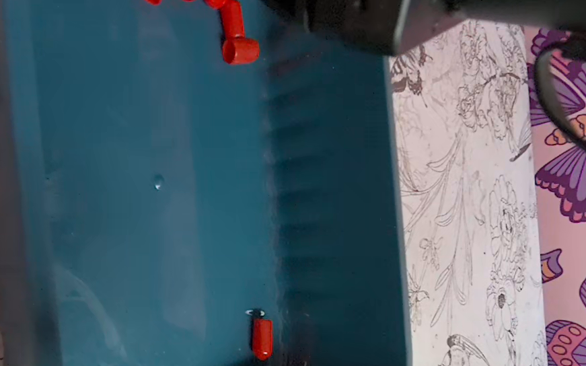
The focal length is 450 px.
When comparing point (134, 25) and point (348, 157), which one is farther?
point (348, 157)

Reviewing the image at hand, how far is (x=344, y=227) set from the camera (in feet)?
0.711

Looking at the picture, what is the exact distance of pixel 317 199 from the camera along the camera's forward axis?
22.4cm

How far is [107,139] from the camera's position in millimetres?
163

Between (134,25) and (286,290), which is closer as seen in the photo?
(134,25)

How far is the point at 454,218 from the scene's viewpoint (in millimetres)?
446

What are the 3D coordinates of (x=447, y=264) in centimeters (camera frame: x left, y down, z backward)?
(-12.6, 6.8, -42.4)

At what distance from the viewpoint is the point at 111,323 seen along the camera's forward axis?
0.512ft

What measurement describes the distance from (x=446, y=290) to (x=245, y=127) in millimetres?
269

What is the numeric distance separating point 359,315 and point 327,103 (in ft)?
0.300

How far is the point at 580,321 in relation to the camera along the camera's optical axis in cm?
68.6

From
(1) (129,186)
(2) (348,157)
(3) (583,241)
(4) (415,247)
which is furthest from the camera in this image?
(3) (583,241)

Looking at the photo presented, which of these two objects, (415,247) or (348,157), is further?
(415,247)

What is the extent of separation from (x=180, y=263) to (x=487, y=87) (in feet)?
1.489

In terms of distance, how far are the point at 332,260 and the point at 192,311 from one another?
7.0 centimetres

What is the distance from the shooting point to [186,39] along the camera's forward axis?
0.198 metres

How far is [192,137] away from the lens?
0.197 m

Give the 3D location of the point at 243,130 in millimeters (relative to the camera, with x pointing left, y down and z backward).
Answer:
(26, -23, -223)

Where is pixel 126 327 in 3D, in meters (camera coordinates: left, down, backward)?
(0.064, 0.052, -0.161)

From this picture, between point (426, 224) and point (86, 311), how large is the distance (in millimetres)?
304

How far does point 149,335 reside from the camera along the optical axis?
0.554 feet

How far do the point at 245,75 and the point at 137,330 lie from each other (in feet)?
0.408

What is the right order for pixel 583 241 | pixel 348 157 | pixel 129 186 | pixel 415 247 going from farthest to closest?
pixel 583 241
pixel 415 247
pixel 348 157
pixel 129 186
